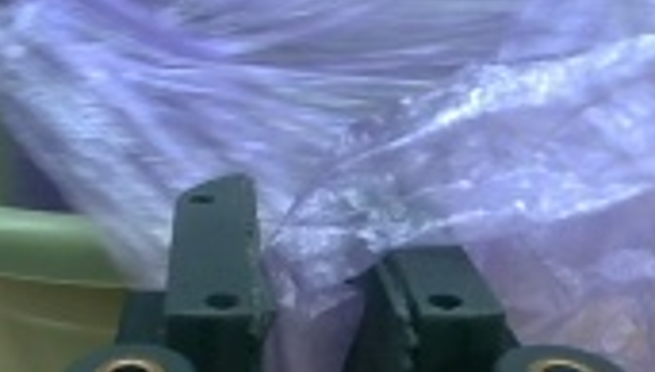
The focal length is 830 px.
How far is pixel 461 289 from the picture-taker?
8.6 centimetres

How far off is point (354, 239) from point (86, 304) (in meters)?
0.076

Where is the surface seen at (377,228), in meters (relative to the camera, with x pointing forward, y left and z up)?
(0.098, -0.005, -0.005)

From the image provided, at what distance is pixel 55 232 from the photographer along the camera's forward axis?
13.2 centimetres

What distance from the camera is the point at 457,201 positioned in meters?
0.102

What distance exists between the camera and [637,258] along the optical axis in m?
0.106

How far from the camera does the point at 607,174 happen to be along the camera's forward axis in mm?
106

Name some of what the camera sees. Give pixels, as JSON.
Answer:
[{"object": "bag", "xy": [568, 24]}]

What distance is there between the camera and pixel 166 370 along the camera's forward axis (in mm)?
71

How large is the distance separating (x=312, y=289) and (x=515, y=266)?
25 millimetres

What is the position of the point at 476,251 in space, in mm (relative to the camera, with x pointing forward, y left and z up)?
(99, -17, -8)

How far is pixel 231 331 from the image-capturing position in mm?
79

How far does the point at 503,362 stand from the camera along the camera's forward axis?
0.077 meters
